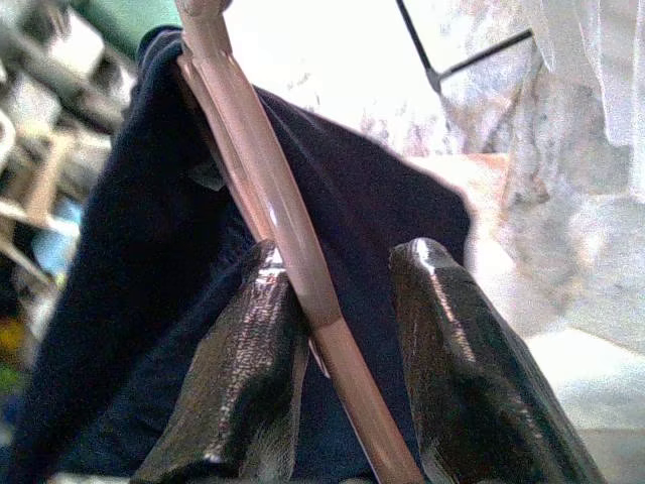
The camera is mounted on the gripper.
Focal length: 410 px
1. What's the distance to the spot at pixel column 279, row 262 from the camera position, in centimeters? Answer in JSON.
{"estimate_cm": 8.0}
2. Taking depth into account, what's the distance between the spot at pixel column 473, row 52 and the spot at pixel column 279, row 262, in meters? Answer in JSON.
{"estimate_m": 1.199}
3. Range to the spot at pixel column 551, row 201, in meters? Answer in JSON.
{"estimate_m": 0.838}
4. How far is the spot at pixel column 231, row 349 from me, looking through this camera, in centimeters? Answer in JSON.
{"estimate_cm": 6.2}
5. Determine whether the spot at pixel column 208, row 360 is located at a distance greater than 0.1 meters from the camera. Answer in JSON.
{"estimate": false}
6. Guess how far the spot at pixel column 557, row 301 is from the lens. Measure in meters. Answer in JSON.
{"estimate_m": 0.769}
